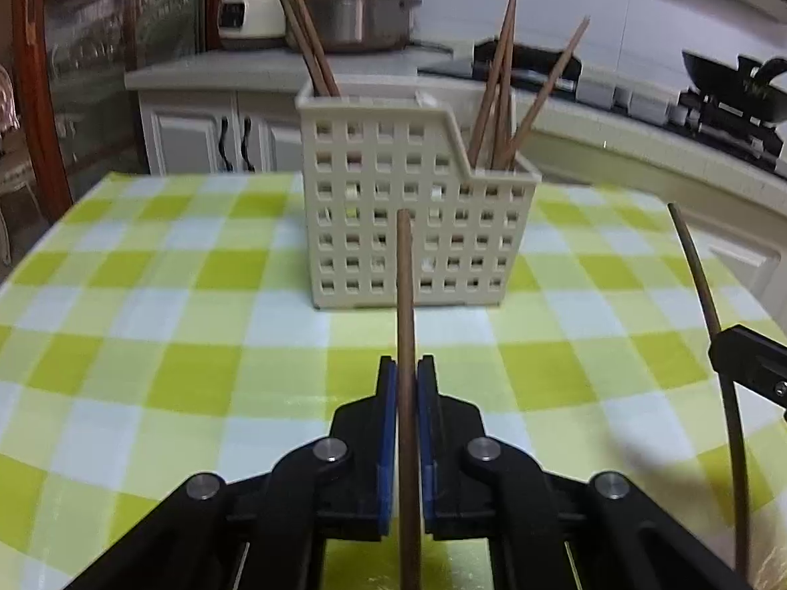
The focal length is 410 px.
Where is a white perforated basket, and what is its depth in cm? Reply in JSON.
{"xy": [384, 147], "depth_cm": 22.2}
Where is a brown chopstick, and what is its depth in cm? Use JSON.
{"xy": [555, 71], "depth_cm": 26.4}
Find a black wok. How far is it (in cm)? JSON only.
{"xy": [741, 95], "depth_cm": 53.2}
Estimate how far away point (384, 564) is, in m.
0.152
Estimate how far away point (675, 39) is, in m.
0.801
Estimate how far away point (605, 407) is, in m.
0.233
